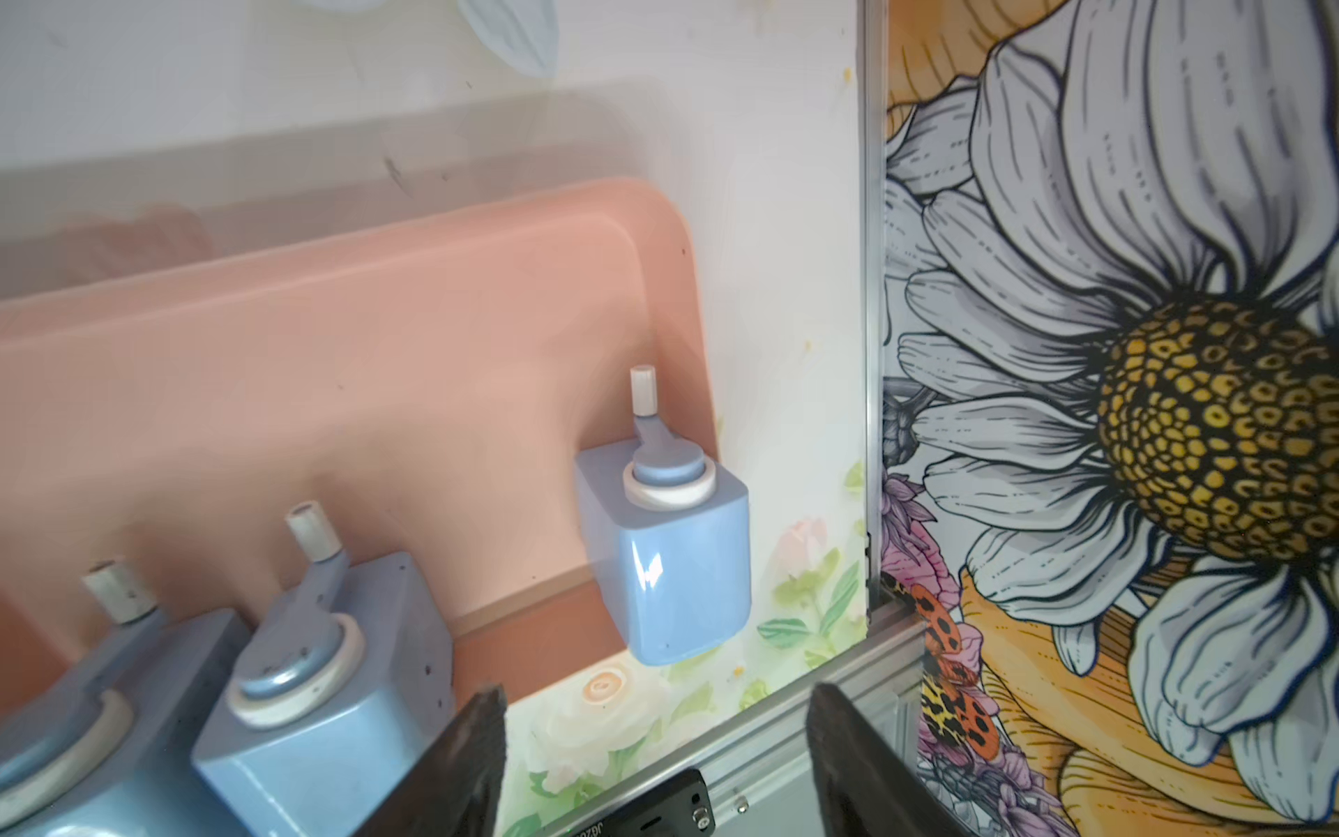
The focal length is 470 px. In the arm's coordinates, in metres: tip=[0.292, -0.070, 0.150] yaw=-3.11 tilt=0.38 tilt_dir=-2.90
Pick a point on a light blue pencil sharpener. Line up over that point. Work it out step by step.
Light blue pencil sharpener: at (662, 501)
Spot straight below the gripper: (551, 436)
Offset right in the picture ≈ 0.028 m
Offset up in the picture ≈ -0.001 m
Picture right, in the arm's axes = (cos(yaw), sin(yaw)) = (cos(-3.11), sin(-3.11)) = (-1.000, -0.032)
Picture up, in the arm's axes = (-sin(yaw), cos(yaw)) = (0.032, -1.000)
Move = offset right × picture right + offset up × picture up = 0.028 × (-1.000, -0.032) + (-0.001) × (0.032, -1.000) = (-0.028, 0.000) m
New position = tip + move = (0.292, -0.070) + (-0.028, 0.000) = (0.264, -0.070) m
Length of the move = √((-0.028)² + 0.000²) = 0.028 m
Lined up before moving (within 0.02 m)? 0.028 ≥ 0.02, so no
